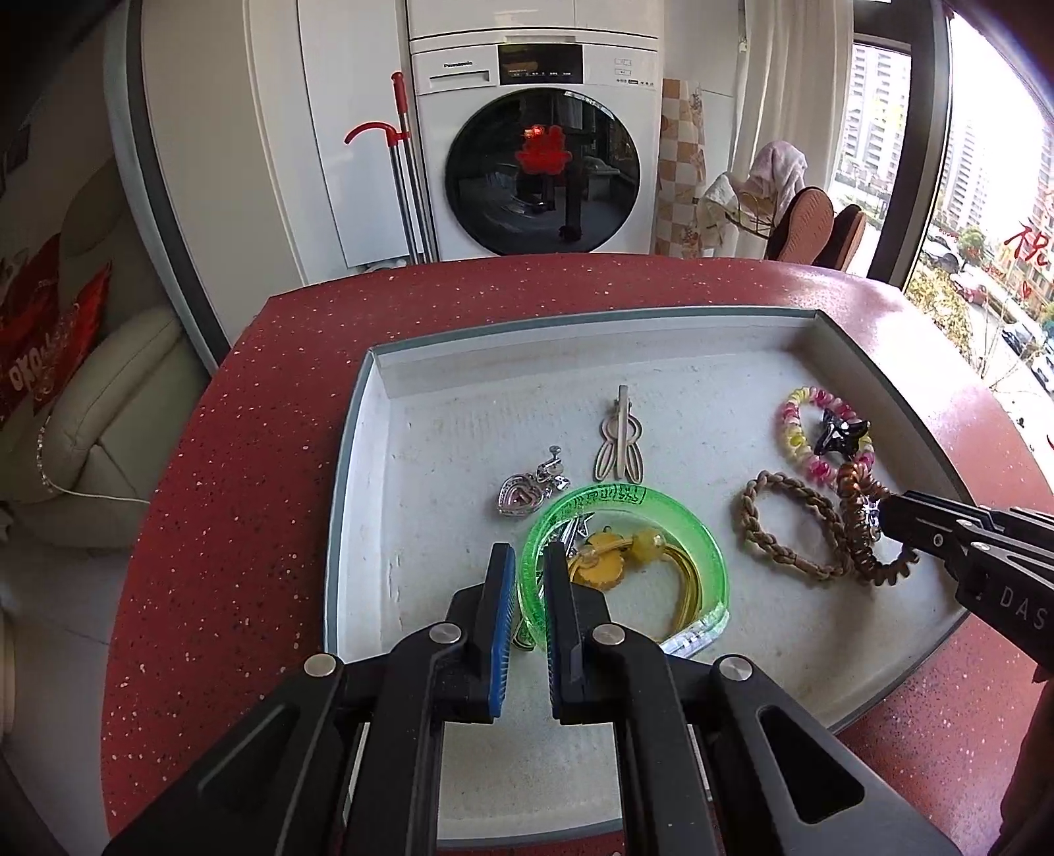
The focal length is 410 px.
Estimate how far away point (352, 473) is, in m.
0.153
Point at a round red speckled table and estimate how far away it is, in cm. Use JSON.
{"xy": [262, 461], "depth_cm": 19.9}
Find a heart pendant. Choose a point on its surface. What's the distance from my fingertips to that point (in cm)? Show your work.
Where the fingertips would meet: pixel (530, 556), depth ≈ 13.1 cm
Heart pendant: pixel (516, 495), depth ≈ 16.9 cm
Forward = object depth − fingertip depth = 16.9 − 13.1 = 3.8 cm
Right of the fingertips ≈ -0.6 cm
Down from the fingertips ≈ -1.6 cm
Distance = √(forward² + right² + down²) = √(3.8² + (-0.6)² + (-1.6)²) = 4.2 cm
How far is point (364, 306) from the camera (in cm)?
30.2
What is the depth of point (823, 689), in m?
0.107
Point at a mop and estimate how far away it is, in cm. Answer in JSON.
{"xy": [396, 172], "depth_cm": 64.8}
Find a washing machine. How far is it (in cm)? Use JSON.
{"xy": [540, 164], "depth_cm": 82.3}
